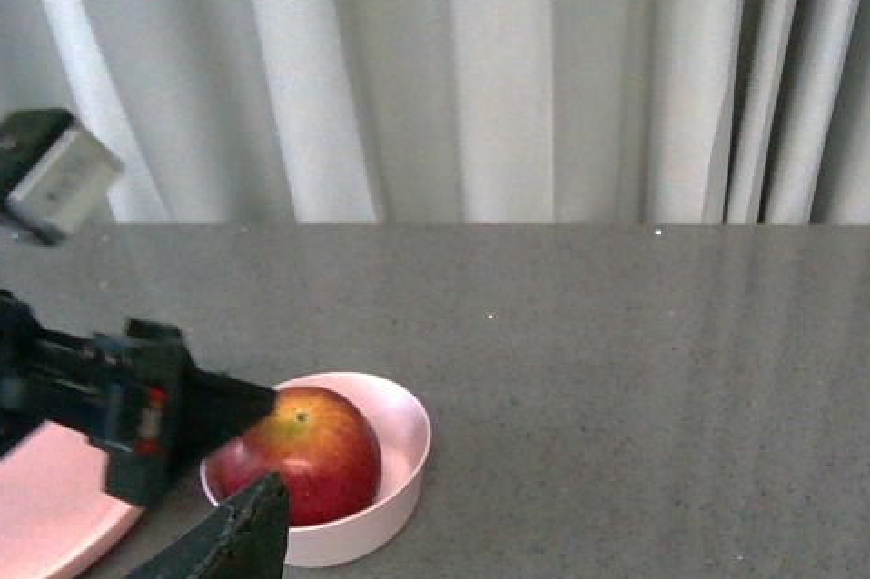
<question>30 cm forward along the gripper axis — would that still leave it short of the apple at (318, 440)? True or false?</question>
<answer>False.</answer>
<question>60 cm forward along the gripper axis — would that still leave it short of the bowl at (400, 420)? True or false?</question>
<answer>False.</answer>
<question>9.1 cm forward along the gripper axis — would that still leave it short of the plate at (31, 520)? True or false?</question>
<answer>True.</answer>
<question>Looking at this wrist-camera photo, should the end effector go up or down to be pointed right at the plate at (31, 520)?</question>
<answer>Down.</answer>
<question>Horizontal alignment with the plate at (31, 520) requires moving which way, left or right?</question>
<answer>Left.</answer>
<question>Must the end effector translate rightward to align with the bowl at (400, 420)? True or false?</question>
<answer>False.</answer>
